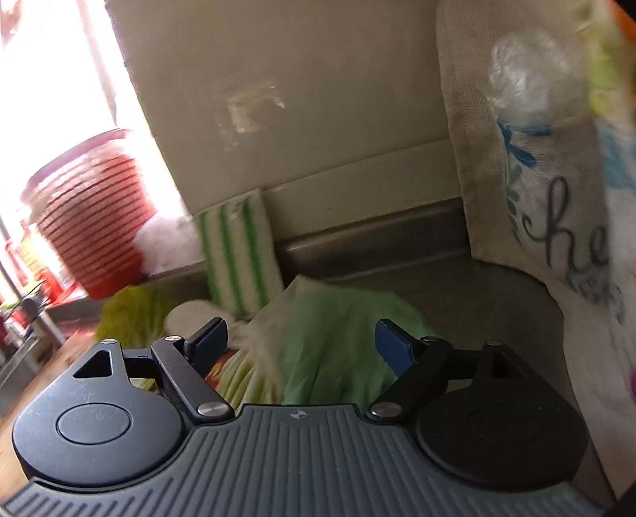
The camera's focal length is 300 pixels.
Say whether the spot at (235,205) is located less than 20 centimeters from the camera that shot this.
nope
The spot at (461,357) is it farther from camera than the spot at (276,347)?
nope
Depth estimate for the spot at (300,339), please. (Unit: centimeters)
It's about 19.6 centimeters away.
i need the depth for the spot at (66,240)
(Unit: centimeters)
It's about 28.5 centimeters away.
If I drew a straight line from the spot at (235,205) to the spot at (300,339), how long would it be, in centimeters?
Estimated: 15.6 centimeters.
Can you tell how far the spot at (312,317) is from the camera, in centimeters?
Close to 21.5 centimeters.
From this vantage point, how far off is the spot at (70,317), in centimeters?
It's roughly 41.6 centimeters from the lens.
